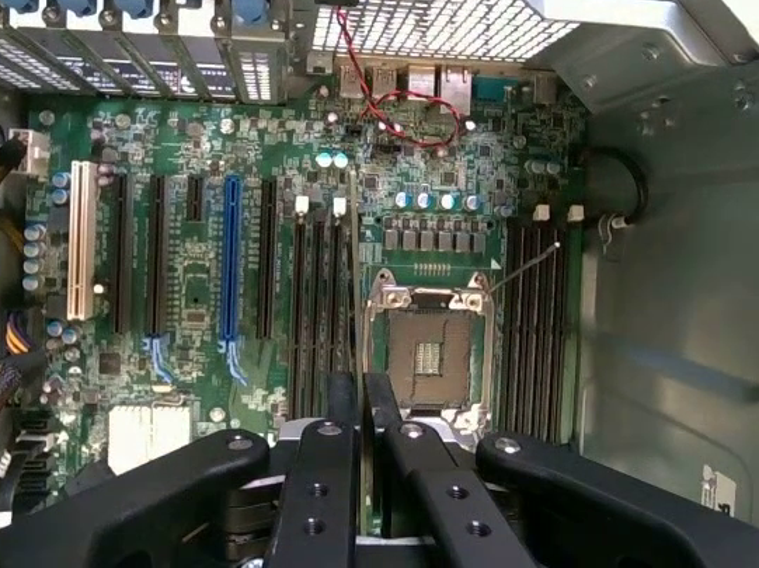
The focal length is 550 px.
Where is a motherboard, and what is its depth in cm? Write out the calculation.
Position in the image: (208, 241)
Opposite edges: (27, 295), (510, 262)
Span in pixels = √((510 - 27)² + (295 - 262)²) = 484 px
True span ≈ 27.9 cm
Distance = focal length · true span / span in pixels = 550 · 27.9 / 484 = 31.7 cm
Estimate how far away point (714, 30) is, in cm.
18.9
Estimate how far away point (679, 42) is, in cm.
19.2
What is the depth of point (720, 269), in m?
0.223
